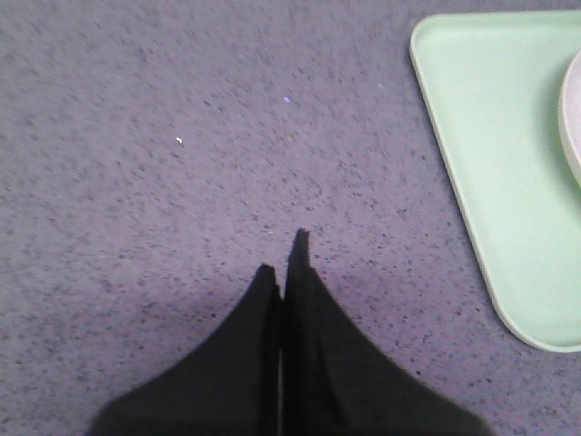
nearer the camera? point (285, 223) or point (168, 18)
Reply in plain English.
Point (285, 223) is the nearer one.
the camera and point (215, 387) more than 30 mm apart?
Yes
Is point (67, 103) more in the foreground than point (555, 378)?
No
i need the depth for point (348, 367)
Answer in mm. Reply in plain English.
70 mm or so.
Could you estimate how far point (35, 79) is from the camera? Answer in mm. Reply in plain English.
The depth is 323 mm.
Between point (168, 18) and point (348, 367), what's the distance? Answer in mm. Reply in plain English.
350 mm
